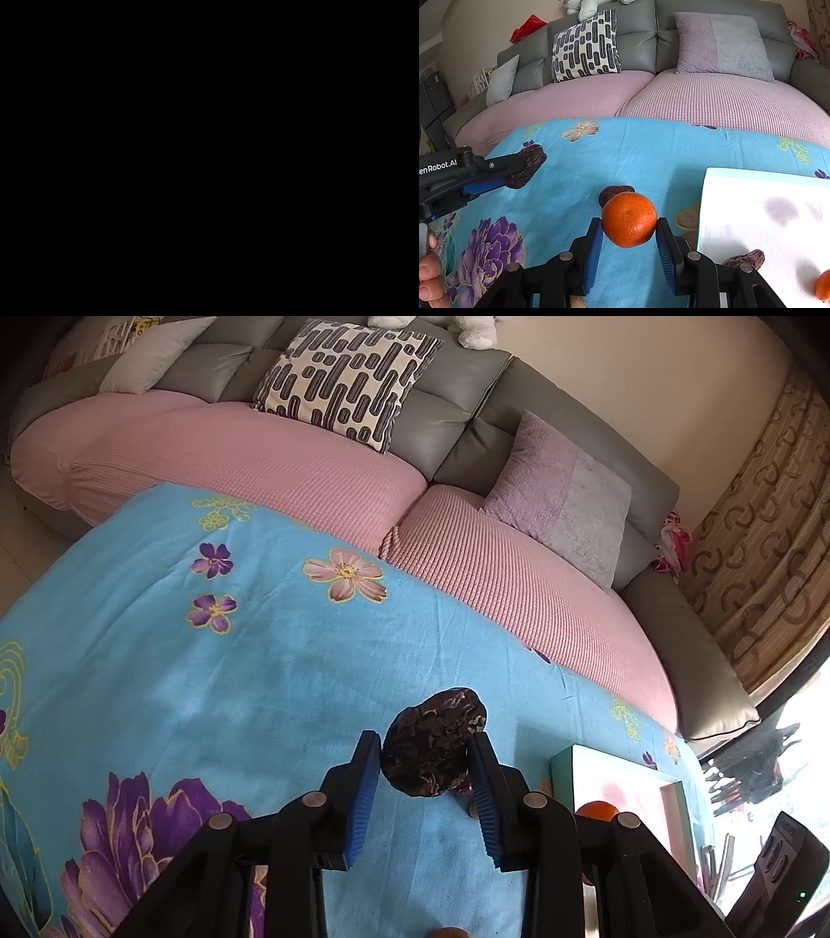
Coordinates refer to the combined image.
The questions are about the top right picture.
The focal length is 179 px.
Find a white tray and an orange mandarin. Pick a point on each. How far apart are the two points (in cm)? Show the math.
White tray: at (775, 209), depth ≈ 15.9 cm
Orange mandarin: at (630, 221), depth ≈ 10.5 cm
Difference across the image ≈ 17.8 cm
Depth difference = 15.9 − 10.5 = 5.4 cm
Straight-line distance = √(difference across the image² + depth difference²) = √(17.8² + 5.4²) = 18.6 cm
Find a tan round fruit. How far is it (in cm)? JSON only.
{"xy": [577, 307], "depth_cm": 12.2}
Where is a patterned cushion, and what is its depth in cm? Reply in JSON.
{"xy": [586, 47], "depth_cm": 65.7}
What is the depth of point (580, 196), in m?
0.237
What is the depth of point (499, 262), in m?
0.173
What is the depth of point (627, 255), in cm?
16.9
